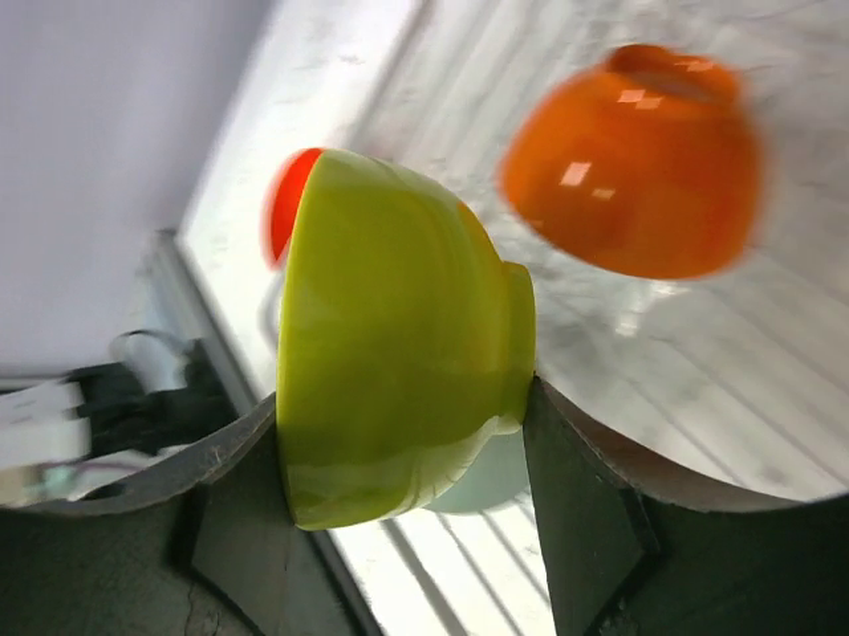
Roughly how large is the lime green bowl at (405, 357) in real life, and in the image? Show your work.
Actual size ≈ 8.3 cm
Edge pixels: (398, 512), (415, 174)
Size in the image = √((415 - 398)² + (512 - 174)²) = 338 px
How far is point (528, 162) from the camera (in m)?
0.226
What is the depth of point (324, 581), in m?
0.458
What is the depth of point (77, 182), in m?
0.649
